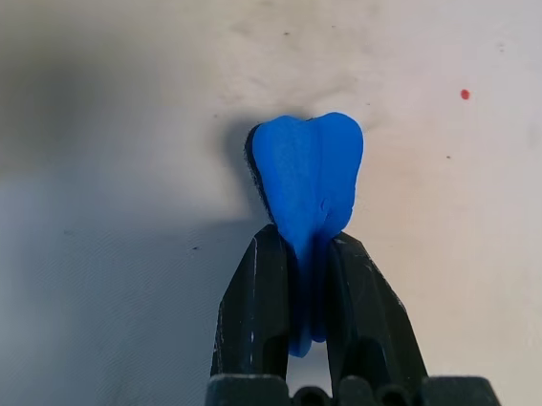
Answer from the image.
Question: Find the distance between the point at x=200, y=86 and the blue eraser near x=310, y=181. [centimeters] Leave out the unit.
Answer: 5.3

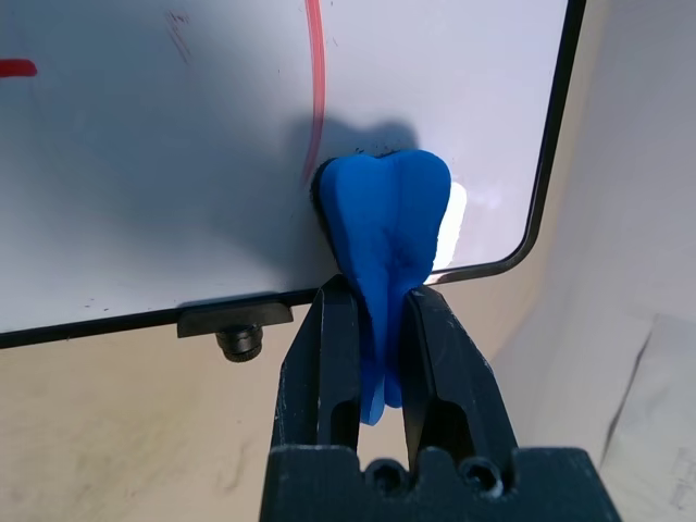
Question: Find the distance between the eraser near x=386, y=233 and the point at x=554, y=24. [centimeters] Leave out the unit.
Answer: 7.8

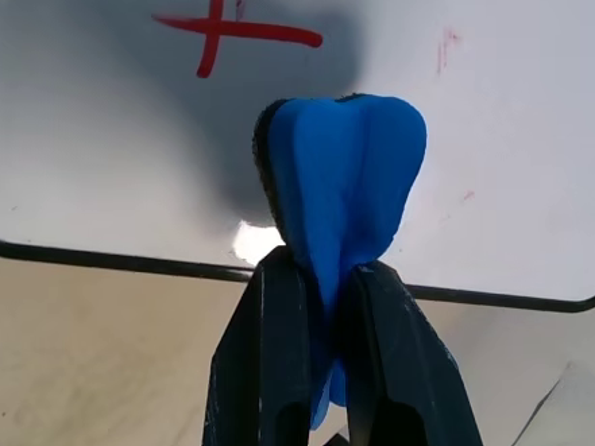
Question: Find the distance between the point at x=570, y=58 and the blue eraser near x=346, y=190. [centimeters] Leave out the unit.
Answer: 8.9

